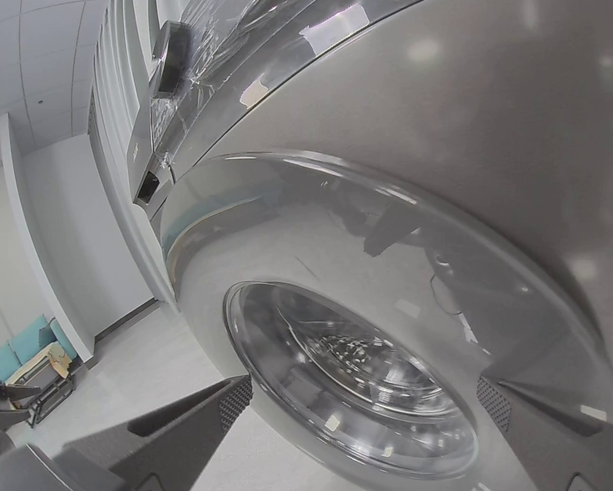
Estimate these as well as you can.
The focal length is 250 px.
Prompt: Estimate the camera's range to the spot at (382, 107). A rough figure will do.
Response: 8 centimetres

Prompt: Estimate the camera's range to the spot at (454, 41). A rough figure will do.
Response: 6 centimetres

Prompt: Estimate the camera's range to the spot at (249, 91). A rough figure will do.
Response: 12 centimetres

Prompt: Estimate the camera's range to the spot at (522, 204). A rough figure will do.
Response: 6 centimetres

